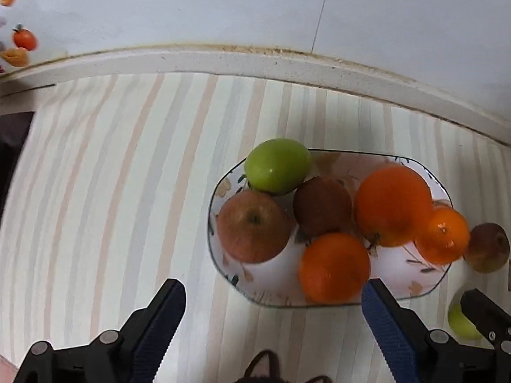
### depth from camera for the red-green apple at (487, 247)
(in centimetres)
The depth is 24.2cm.

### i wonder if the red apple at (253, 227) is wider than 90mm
no

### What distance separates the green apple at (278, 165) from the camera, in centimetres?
Roughly 23.2cm from the viewpoint.

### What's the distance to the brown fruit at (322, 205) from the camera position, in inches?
The camera is 9.2in from the brown fruit at (322, 205).

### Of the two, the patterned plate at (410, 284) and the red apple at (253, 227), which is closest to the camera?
The red apple, by the look of it.

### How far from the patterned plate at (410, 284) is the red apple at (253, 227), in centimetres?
Roughly 18.3cm in a straight line.

